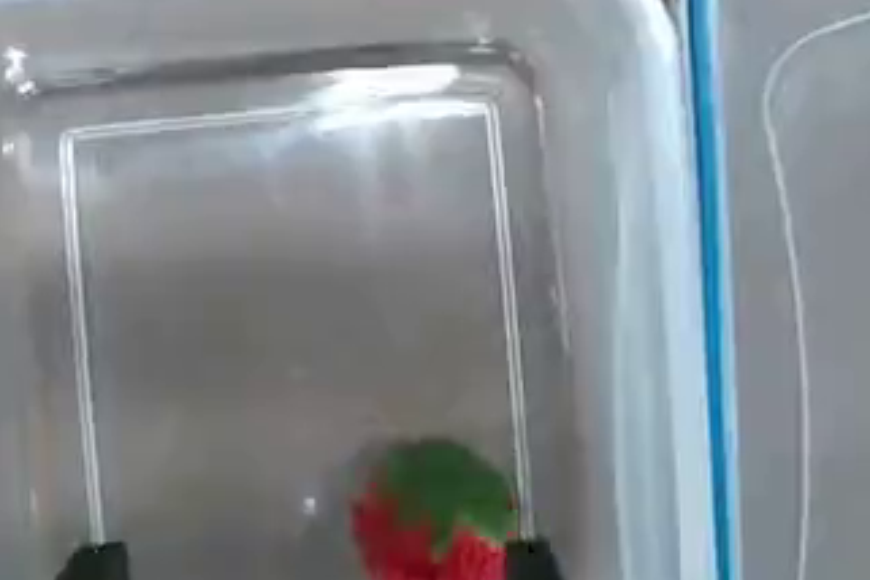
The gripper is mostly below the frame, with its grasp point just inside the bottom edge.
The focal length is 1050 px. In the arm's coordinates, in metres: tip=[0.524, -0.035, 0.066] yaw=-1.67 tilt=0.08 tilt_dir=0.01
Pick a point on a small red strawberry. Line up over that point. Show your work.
Small red strawberry: pixel (429, 551)
Spot straight below the gripper: (342, 465)
Gap right in the picture ≈ 0.017 m
Gap up in the picture ≈ -0.011 m
Picture right, in the arm's axes = (cos(yaw), sin(yaw)) = (cos(-1.67), sin(-1.67)) = (-0.099, -0.995)
Picture up, in the arm's axes = (-sin(yaw), cos(yaw)) = (0.995, -0.099)
Move = gap right × picture right + gap up × picture up = 0.017 × (-0.099, -0.995) + (-0.011) × (0.995, -0.099) = (-0.013, -0.016) m
Goal = tip + move = (0.524, -0.035) + (-0.013, -0.016) = (0.511, -0.051) m
Length of the move = √((-0.013)² + (-0.016)²) = 0.021 m
Lined up already (within 0.02 m)? 0.021 ≥ 0.02, so no
